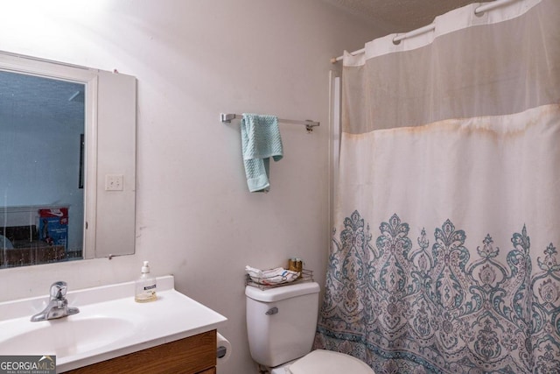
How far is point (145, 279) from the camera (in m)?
1.380
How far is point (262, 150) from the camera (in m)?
1.691
